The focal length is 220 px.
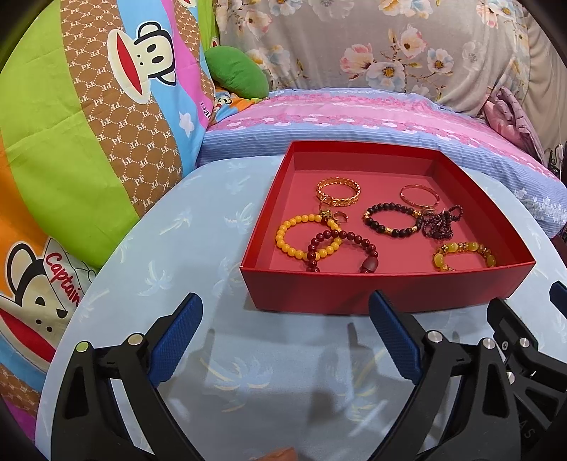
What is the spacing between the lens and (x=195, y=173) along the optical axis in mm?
381

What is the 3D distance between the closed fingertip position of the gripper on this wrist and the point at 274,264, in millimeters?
58

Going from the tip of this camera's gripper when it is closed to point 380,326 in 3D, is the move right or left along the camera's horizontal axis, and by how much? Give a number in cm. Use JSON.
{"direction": "right", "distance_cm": 4.7}

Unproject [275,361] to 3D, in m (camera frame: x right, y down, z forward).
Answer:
(-0.006, 0.087, 0.126)

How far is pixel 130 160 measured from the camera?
26.1cm

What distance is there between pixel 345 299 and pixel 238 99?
79.6 centimetres

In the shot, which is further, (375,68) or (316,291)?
(375,68)

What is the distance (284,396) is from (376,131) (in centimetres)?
46.0

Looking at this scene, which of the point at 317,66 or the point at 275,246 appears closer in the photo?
the point at 275,246

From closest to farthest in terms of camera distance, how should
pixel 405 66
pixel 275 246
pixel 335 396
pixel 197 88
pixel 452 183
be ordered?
pixel 335 396, pixel 275 246, pixel 452 183, pixel 197 88, pixel 405 66

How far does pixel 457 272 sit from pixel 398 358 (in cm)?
7.2

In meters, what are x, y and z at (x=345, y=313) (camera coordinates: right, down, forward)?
(0.044, 0.059, 0.142)

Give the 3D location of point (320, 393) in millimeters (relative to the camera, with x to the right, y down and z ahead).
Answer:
(23, 100, 105)

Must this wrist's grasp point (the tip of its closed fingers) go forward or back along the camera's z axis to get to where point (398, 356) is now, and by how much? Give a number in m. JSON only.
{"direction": "back", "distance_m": 0.062}

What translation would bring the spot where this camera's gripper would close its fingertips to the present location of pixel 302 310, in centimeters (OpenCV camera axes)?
(1.4, 2.2, 1.6)

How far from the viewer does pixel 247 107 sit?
705 millimetres

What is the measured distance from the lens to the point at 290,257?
0.19 metres

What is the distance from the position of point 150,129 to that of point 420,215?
0.42m

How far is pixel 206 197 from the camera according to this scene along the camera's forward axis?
0.30 m

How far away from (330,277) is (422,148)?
11.17 inches

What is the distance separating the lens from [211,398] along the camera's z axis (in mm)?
105

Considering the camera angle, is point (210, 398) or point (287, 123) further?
point (287, 123)

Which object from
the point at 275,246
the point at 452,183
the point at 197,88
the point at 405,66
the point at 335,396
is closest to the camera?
the point at 335,396

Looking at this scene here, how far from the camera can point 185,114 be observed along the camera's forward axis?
38.4 centimetres

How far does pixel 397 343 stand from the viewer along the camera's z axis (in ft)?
0.23

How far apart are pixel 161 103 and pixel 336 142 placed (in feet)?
1.06

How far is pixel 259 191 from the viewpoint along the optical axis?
29.6 cm
